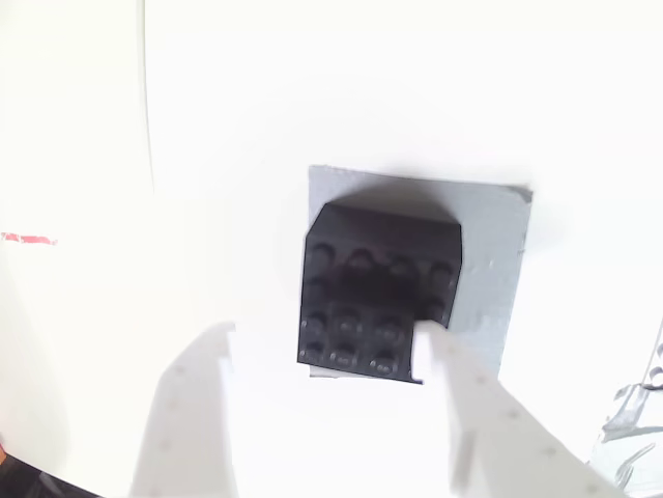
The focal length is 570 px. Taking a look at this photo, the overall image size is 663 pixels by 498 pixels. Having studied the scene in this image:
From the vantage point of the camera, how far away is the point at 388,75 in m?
0.125

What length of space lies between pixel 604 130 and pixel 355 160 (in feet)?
0.201

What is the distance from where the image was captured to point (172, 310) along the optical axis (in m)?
0.162

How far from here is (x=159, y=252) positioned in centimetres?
15.5

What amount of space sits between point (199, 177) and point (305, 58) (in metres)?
0.043

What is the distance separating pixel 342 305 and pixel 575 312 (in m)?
0.064

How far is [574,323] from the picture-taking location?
0.138m

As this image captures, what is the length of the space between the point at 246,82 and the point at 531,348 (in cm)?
10.2

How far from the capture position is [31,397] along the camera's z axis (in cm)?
19.9

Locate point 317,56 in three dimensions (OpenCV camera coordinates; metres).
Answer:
(-0.008, -0.039, 0.126)

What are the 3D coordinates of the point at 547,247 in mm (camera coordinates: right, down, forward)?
(48, 6, 132)

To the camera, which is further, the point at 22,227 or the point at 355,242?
the point at 22,227

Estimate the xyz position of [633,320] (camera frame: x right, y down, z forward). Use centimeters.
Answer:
(7.7, 2.6, 13.4)

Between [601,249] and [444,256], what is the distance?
0.046m

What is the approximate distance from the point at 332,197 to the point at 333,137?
1.5cm

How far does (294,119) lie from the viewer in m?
0.133

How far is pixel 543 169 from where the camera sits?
125 millimetres

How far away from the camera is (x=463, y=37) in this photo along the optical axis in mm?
118

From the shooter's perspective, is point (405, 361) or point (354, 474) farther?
point (354, 474)

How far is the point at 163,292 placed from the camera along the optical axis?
0.160 metres
